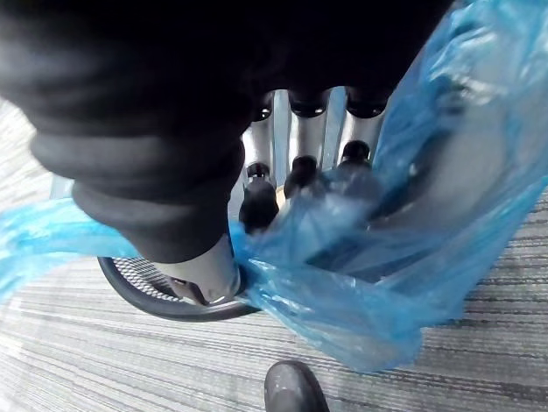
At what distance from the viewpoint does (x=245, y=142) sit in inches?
4.85

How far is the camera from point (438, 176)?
23.9cm

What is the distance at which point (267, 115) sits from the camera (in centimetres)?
11.8

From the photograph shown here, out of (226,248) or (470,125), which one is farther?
(470,125)

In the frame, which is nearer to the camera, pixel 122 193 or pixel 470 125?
pixel 122 193

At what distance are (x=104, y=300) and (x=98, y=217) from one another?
792mm

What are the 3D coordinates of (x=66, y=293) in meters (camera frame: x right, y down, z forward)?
(-0.637, 0.267, 0.778)

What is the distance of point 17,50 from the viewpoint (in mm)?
39

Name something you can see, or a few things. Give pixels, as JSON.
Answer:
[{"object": "small dark mesh bin", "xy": [160, 302]}]

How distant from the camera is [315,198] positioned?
142 millimetres

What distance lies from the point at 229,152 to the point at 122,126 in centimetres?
2.4

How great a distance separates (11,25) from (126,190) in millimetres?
34

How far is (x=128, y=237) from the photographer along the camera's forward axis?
0.073 meters

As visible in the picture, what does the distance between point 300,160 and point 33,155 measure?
105mm

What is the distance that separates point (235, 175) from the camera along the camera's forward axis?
0.238ft

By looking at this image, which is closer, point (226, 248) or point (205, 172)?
point (205, 172)

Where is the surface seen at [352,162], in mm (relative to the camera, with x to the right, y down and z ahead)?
(40, -22, 137)

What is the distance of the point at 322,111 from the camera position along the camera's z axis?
11.6 centimetres
